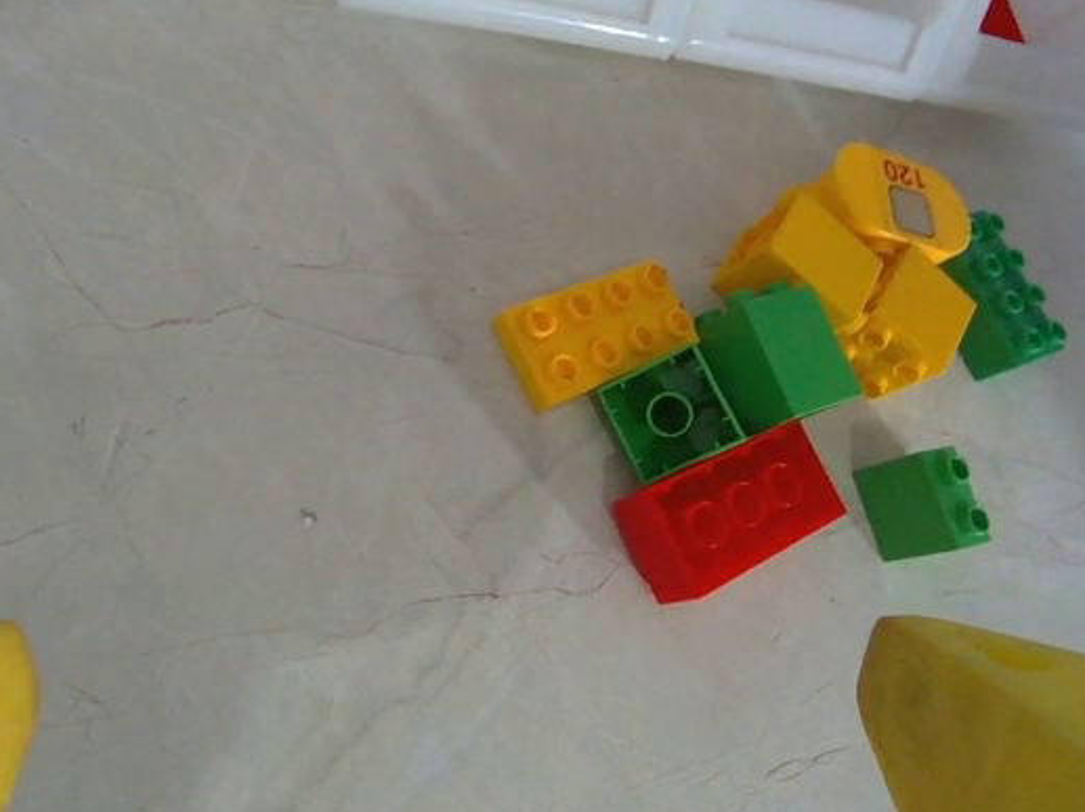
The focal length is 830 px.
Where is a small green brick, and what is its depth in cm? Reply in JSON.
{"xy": [920, 502], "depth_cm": 26.1}
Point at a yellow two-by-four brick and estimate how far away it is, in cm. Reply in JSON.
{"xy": [580, 338], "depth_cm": 24.8}
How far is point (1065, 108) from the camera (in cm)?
36.2
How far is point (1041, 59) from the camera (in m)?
0.343
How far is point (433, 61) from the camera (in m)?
0.282
